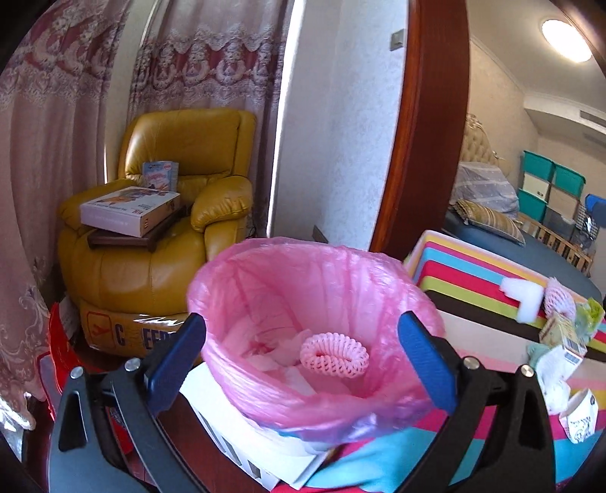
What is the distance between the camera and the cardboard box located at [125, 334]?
24.8in

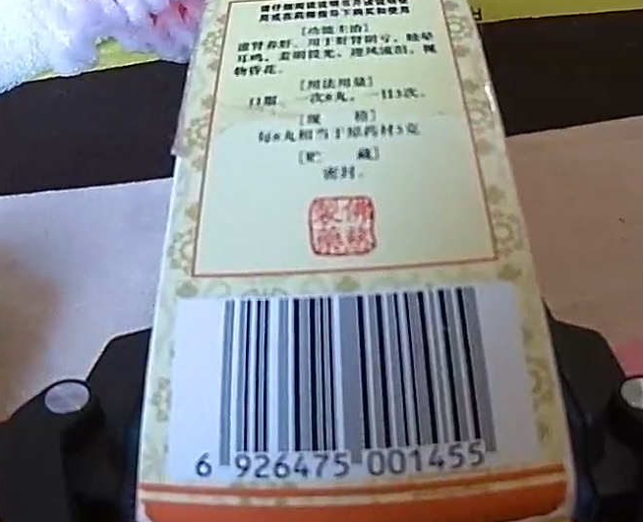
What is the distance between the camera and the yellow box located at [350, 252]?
3.0in

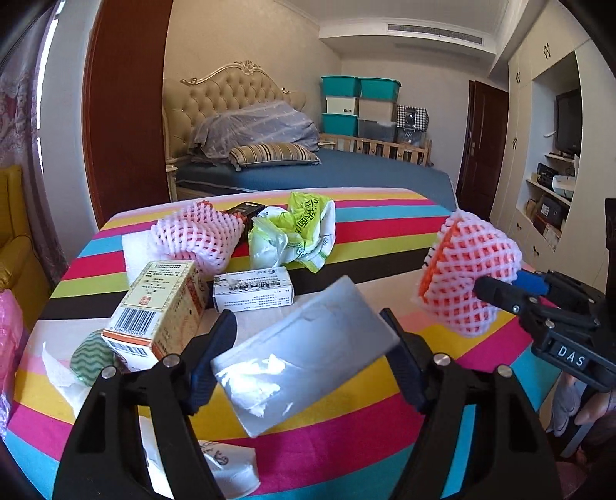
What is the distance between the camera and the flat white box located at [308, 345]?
3.1in

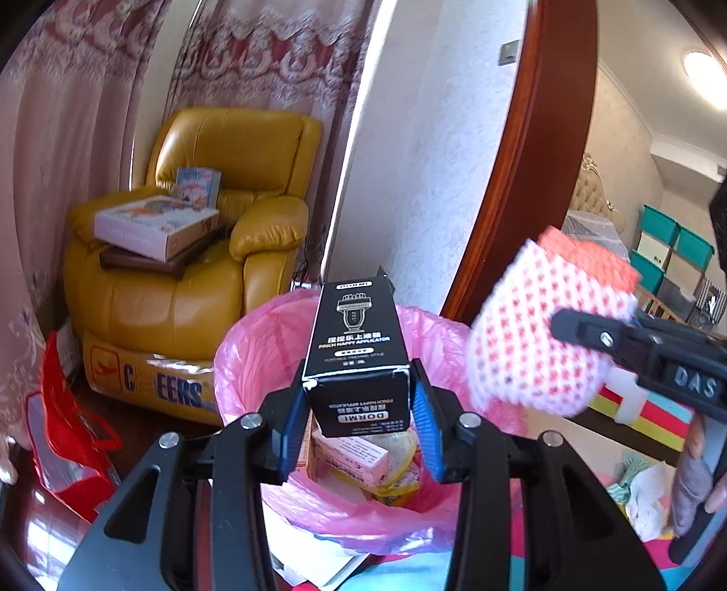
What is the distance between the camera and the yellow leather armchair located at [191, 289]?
25.9in

